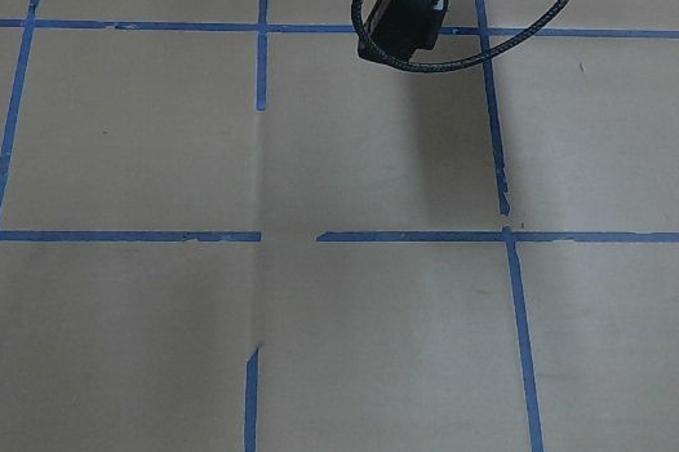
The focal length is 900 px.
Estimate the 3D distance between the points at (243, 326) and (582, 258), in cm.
32.7
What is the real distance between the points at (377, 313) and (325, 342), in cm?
5.5
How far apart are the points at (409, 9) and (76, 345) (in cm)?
47.0
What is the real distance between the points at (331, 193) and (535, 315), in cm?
22.2
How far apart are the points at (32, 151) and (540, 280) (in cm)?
50.7
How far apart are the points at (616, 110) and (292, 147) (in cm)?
34.2
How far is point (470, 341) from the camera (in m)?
0.811
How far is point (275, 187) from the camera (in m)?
0.876
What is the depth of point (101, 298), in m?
0.816
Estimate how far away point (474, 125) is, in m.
0.928
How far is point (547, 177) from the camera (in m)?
0.901
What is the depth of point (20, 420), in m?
0.761
